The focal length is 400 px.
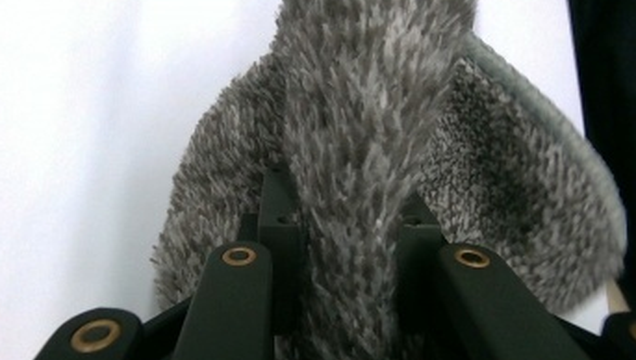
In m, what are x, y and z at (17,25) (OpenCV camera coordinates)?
(-0.129, -0.067, 0.163)

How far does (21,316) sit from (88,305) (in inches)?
0.93

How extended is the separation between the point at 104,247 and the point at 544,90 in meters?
0.19

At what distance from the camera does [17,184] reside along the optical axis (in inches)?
5.82

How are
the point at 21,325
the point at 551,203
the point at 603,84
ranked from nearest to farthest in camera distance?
the point at 551,203 < the point at 21,325 < the point at 603,84

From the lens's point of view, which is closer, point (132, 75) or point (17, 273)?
point (17, 273)

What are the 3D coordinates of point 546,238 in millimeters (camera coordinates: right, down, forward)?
(50, 13, 91)

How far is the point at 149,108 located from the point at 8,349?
99mm

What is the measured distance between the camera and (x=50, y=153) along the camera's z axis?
0.497 ft

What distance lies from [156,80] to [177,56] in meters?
0.01

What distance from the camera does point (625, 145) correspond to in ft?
0.77

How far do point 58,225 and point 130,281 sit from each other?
0.116 feet

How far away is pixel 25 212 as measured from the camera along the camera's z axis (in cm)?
14.6

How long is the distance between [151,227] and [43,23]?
103 millimetres

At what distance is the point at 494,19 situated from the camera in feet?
0.59

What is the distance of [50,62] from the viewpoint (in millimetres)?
160

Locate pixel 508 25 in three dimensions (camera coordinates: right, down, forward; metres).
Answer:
(0.084, -0.069, 0.180)

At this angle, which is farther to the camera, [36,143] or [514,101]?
[36,143]

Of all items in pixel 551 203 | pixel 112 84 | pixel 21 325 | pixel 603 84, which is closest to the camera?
pixel 551 203

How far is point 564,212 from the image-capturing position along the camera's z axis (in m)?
0.09

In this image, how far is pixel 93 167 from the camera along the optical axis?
0.15 meters

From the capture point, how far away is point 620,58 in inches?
9.60
